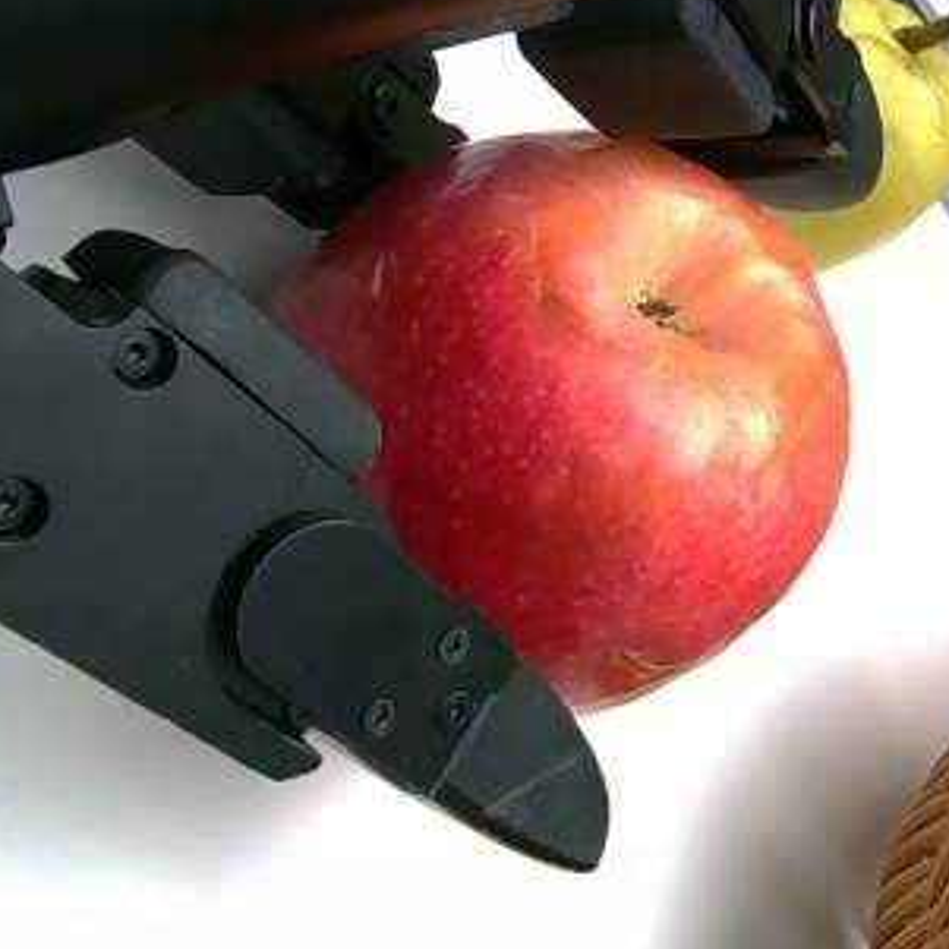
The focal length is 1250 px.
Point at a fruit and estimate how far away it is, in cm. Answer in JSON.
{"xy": [915, 74], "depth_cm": 24.0}
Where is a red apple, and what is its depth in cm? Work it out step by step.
Position in the image: (584, 342)
Opposite edges: (445, 161), (753, 623)
Size in pixels = sqrt((753 - 445)^2 + (623 - 161)^2) = 555 px
Real size ≈ 6.3 cm
Distance = focal length * real size / size in pixels = 1250 * 6.3 / 555 = 14.2 cm
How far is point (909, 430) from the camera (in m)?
0.305
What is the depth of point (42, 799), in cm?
12.8
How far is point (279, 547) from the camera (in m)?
0.092
